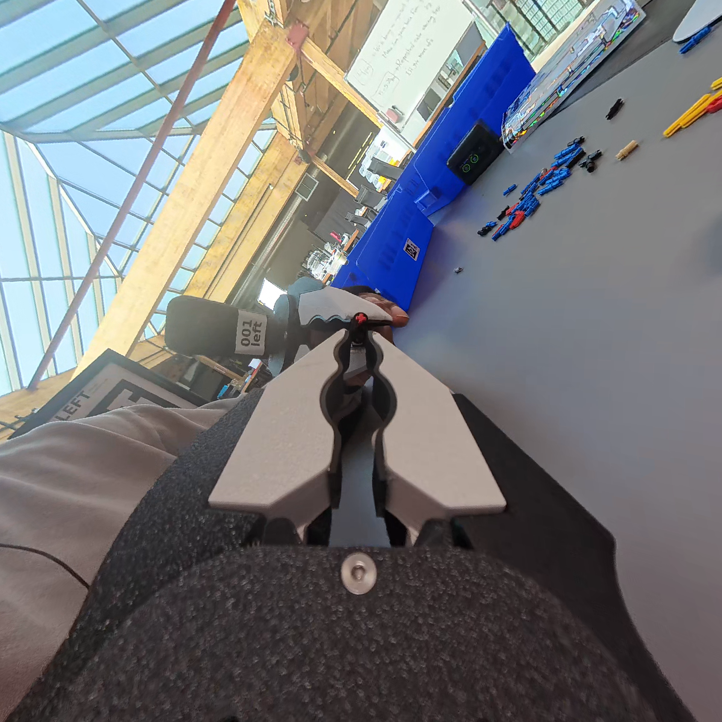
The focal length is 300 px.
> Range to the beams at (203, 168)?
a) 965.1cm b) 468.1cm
b) 468.1cm
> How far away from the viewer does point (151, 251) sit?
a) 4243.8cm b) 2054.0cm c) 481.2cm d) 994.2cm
c) 481.2cm
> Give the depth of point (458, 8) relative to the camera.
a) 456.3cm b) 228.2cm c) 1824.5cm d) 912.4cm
b) 228.2cm
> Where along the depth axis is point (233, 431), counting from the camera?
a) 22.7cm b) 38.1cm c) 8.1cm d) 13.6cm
c) 8.1cm
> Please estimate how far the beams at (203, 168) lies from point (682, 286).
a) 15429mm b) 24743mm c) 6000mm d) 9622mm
c) 6000mm
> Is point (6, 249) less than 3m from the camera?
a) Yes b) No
b) No
